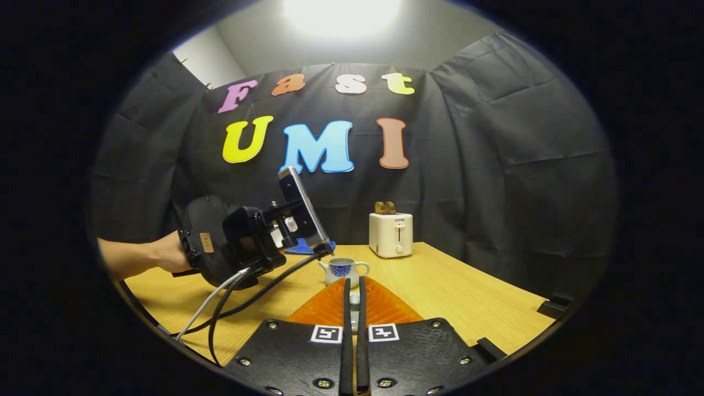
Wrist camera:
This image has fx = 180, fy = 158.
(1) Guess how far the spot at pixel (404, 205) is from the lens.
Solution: The camera sees the spot at pixel (404, 205) at a depth of 78.6 cm.
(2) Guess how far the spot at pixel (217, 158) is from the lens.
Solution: The camera sees the spot at pixel (217, 158) at a depth of 72.8 cm.
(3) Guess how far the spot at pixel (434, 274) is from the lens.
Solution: The camera sees the spot at pixel (434, 274) at a depth of 36.0 cm.
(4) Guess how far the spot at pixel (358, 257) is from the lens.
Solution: The camera sees the spot at pixel (358, 257) at a depth of 56.9 cm.
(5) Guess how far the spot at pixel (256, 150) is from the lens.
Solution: The camera sees the spot at pixel (256, 150) at a depth of 74.9 cm.
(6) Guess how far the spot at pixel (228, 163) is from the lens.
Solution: The camera sees the spot at pixel (228, 163) at a depth of 74.0 cm.
